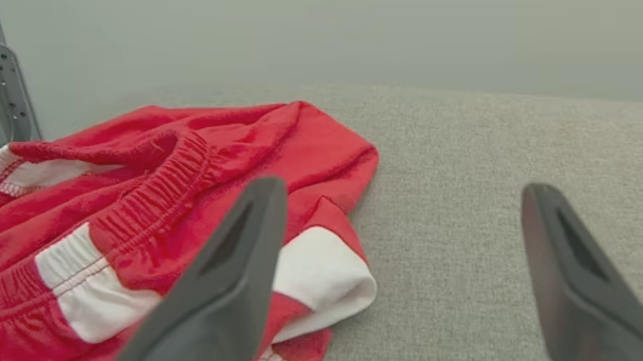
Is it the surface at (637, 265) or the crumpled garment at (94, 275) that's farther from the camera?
surface at (637, 265)
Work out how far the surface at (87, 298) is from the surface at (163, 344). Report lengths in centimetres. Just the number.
16.8
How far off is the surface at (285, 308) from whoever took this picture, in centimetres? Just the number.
21.3
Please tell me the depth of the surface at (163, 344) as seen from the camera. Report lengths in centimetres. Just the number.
7.4
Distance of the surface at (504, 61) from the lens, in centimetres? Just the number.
78.6
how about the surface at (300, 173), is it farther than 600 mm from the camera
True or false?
False
